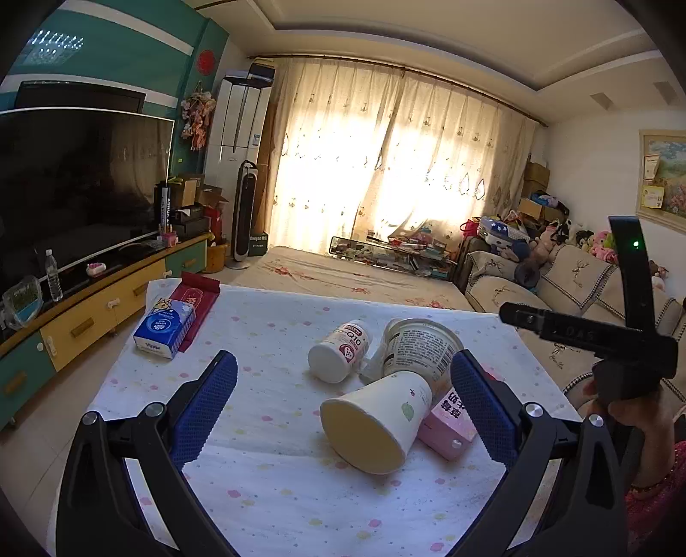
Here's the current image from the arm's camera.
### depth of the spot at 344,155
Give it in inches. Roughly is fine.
101 in

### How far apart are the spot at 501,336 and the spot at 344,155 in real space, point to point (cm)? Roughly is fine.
260 cm

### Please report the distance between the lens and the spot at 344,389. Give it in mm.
270 mm

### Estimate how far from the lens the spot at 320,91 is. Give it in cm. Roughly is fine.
229 cm

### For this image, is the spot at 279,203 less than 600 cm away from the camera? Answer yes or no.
yes

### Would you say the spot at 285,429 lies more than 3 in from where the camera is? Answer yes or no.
yes

